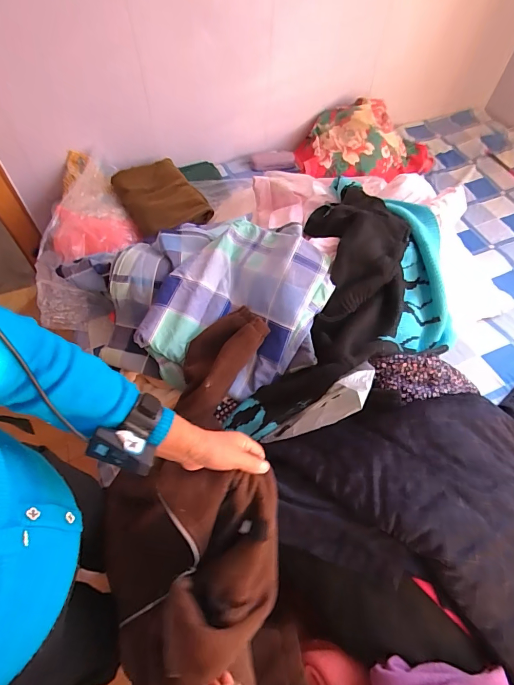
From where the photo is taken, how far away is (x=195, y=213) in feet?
3.68

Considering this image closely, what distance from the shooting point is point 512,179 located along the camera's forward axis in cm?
132.1

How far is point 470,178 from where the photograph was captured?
1.35m

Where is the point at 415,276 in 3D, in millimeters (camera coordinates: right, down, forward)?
(360, -150, 851)

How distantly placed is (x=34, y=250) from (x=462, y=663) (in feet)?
5.32

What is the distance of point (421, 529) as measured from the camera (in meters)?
0.52

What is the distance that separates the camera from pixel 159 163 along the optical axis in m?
1.22

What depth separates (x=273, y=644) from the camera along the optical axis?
1.820ft

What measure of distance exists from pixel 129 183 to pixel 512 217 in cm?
124.8

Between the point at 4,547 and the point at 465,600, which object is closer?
the point at 4,547

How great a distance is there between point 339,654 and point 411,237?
31.10 inches

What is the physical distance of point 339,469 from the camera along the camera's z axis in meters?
0.60

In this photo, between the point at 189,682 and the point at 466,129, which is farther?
the point at 466,129

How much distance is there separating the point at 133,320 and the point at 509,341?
0.96 meters

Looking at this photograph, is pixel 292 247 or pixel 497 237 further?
pixel 497 237

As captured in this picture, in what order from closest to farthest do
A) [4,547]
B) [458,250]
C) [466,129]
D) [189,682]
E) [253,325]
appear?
1. [4,547]
2. [189,682]
3. [253,325]
4. [458,250]
5. [466,129]

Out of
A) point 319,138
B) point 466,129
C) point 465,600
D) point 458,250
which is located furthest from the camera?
point 466,129

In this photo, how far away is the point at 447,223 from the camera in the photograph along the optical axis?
98.9 cm

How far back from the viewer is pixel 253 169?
1335 mm

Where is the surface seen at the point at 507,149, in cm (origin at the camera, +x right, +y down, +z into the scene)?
(91.5, -70.5, 138.7)

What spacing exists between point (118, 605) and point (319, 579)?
13.49 inches

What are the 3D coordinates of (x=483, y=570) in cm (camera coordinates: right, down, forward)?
(29.8, 30.2, 49.1)

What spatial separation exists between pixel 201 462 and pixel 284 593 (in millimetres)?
293
